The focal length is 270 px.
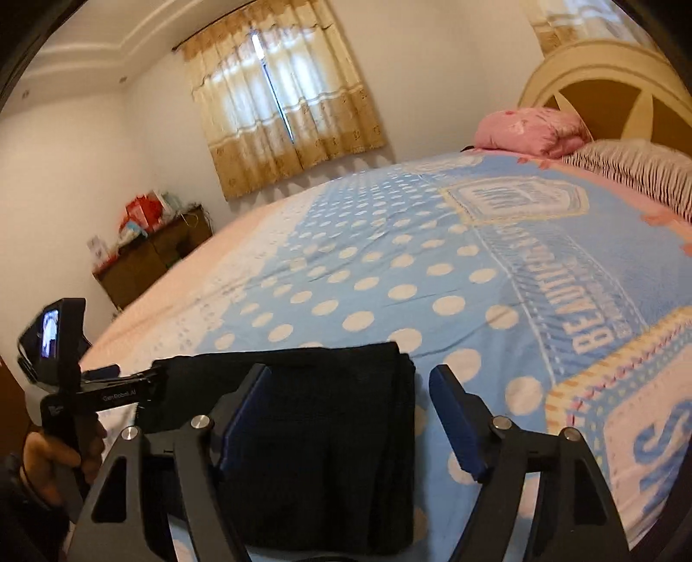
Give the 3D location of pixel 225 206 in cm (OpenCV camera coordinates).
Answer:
(-120.1, -88.7, 228.5)

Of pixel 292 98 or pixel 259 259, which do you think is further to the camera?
pixel 292 98

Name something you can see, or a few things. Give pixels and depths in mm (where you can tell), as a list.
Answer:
- headboard (605, 95)
- pants (325, 432): 139 mm

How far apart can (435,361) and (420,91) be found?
2284 mm

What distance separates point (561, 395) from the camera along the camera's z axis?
130mm

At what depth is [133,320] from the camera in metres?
0.491

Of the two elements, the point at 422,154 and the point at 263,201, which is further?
the point at 263,201

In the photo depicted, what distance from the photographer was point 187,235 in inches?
80.86

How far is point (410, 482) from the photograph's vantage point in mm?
119

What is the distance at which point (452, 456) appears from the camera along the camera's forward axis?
133mm

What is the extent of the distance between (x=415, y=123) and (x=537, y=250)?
2.063 metres

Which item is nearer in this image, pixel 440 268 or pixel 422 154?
pixel 440 268

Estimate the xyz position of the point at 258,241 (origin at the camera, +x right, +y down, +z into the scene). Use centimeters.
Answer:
(-23.9, -14.8, 67.0)

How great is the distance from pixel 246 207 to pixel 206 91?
1289 millimetres

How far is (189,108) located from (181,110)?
0.096 metres

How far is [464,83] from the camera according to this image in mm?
1502

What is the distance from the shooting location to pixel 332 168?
6.832 feet

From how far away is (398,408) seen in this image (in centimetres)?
14.3
